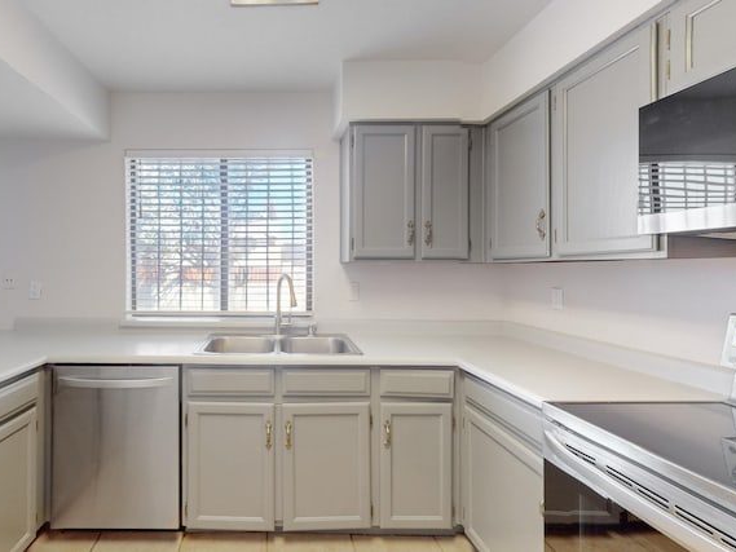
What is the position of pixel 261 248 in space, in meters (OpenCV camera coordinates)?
(-0.64, -0.16, 3.08)

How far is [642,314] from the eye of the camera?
1886mm

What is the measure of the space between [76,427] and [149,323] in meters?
0.81

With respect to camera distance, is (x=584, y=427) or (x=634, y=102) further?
(x=634, y=102)

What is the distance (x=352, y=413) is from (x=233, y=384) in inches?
21.3

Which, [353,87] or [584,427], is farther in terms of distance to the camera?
[353,87]

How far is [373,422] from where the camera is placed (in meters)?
2.27

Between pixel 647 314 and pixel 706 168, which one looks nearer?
pixel 706 168

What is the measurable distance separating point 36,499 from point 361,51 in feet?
8.16

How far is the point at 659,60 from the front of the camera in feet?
4.72

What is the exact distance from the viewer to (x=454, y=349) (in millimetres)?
2442

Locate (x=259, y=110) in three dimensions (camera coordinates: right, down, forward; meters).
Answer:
(-0.64, -0.98, 3.03)

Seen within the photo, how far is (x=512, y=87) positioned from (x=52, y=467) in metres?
2.66

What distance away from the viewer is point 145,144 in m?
3.03

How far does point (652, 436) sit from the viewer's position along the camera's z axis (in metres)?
1.17

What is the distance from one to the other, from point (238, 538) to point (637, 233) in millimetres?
2081

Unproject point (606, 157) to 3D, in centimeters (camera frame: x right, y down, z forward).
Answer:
(79, -39, 167)

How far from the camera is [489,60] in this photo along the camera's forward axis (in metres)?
2.54

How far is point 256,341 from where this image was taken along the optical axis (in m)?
2.86

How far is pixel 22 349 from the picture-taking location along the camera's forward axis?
2393 millimetres

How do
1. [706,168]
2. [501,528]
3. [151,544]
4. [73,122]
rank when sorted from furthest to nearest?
[73,122] → [151,544] → [501,528] → [706,168]

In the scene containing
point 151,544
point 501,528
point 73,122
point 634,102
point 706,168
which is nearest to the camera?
point 706,168

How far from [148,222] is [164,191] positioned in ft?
0.69
